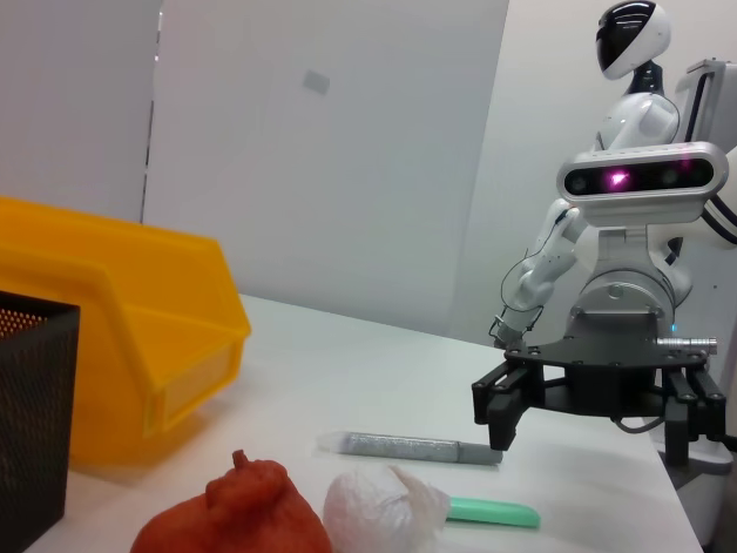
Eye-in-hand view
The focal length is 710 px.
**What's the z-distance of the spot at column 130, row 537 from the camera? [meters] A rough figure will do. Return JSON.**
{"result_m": 0.4}

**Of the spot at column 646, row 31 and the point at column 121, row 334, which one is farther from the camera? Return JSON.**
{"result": "spot at column 646, row 31"}

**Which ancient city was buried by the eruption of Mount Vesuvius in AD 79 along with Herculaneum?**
The Roman city of Pompeii was buried by the eruption.

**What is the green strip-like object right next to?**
A crumpled white wad

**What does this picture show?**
A white and black robot stands by a white table holding a yellow bin, a black mesh container, a red fruit-like object and a few other small items.

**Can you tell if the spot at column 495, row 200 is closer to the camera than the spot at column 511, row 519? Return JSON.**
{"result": false}

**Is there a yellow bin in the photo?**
Yes, there is a yellow bin on the left side.

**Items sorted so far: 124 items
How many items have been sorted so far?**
124 items

